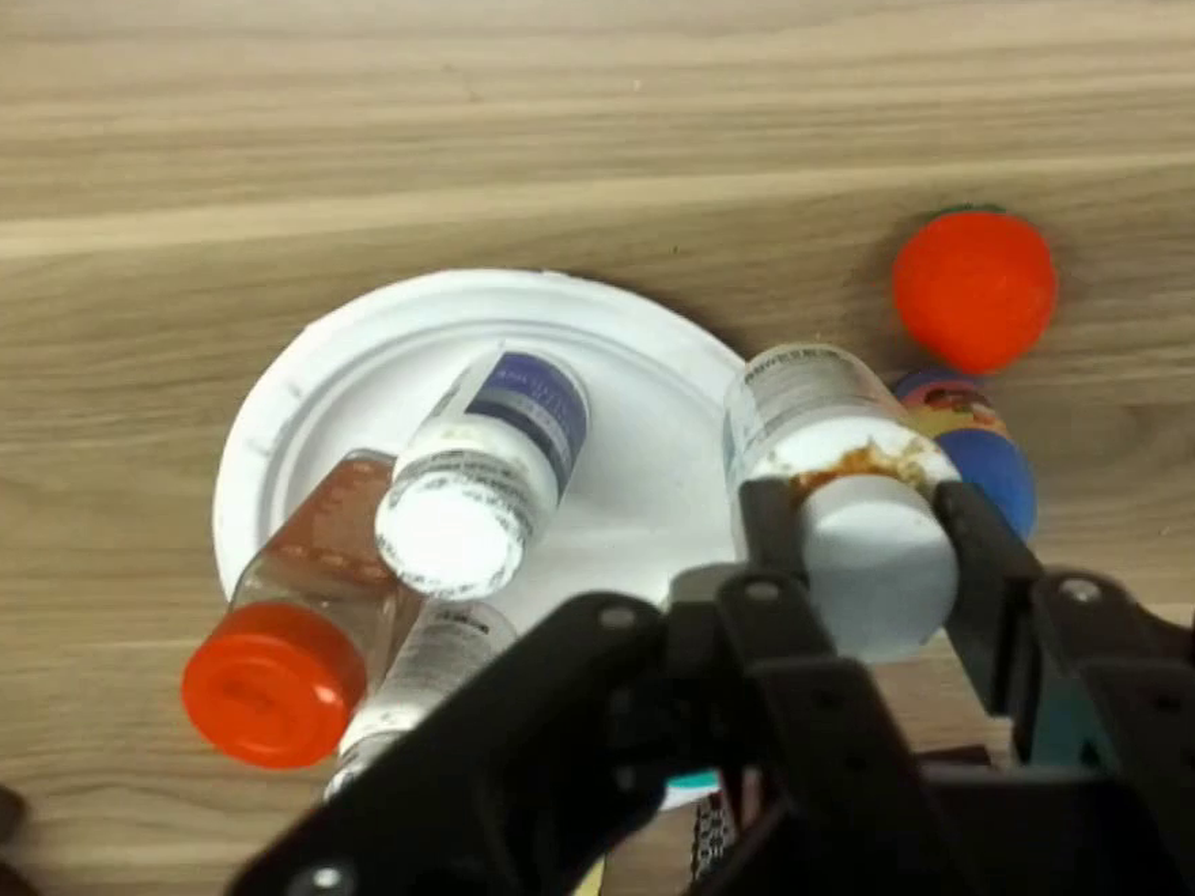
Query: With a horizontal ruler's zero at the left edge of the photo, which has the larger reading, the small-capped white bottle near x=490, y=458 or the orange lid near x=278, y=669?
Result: the small-capped white bottle
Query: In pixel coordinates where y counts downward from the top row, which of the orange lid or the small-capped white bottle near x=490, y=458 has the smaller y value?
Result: the small-capped white bottle
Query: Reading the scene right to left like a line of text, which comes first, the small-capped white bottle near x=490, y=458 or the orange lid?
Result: the small-capped white bottle
